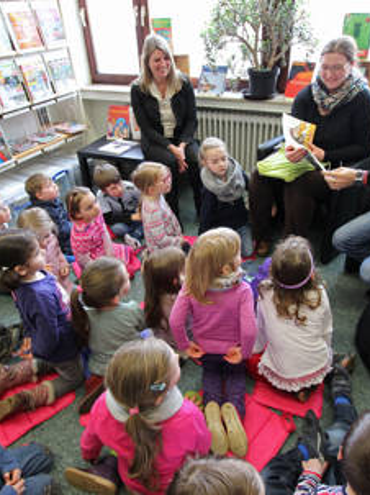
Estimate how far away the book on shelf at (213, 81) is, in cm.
323.3
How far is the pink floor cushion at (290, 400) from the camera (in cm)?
165.0
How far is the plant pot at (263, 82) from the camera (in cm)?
298.6
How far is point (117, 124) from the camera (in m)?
3.533
